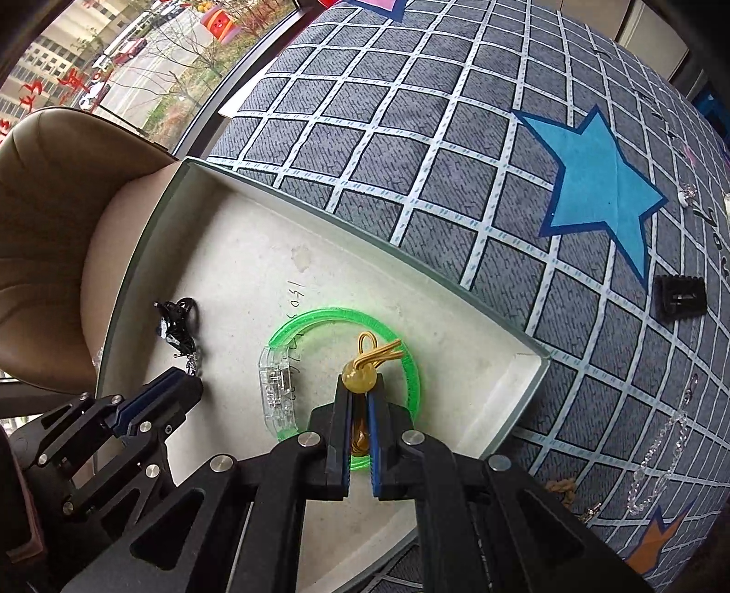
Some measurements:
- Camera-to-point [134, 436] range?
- About 3 inches.
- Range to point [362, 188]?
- About 6 inches.
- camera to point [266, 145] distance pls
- About 6 inches.
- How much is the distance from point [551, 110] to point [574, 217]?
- About 3 inches.
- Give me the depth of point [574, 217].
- About 5 inches.
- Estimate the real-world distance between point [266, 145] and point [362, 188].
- About 3 inches.
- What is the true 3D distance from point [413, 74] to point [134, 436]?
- About 10 inches.
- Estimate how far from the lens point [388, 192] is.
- About 6 inches.
